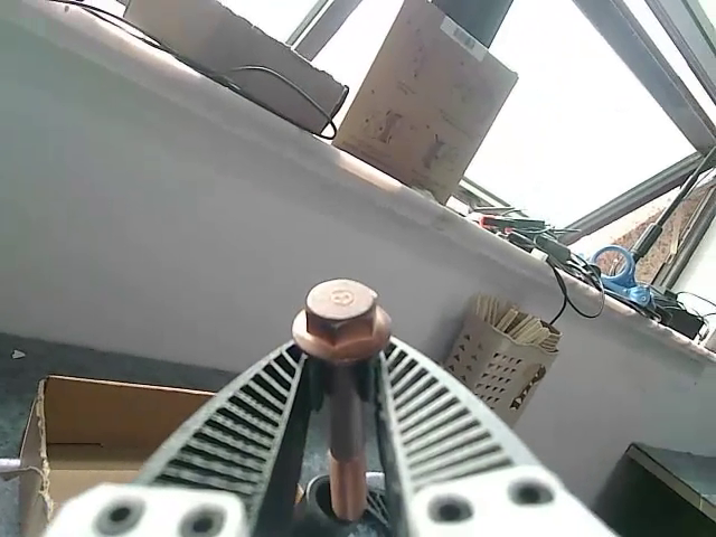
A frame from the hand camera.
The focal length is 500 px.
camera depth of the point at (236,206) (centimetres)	47.9
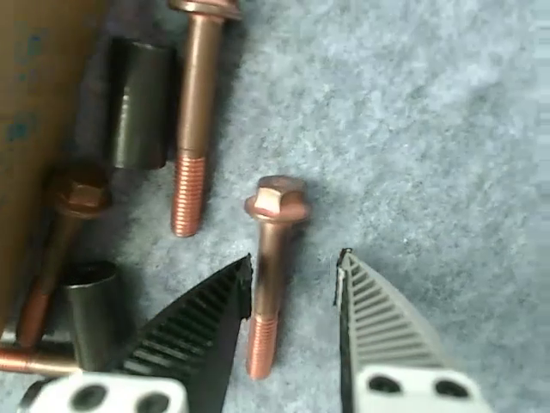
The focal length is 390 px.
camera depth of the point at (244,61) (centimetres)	11.5
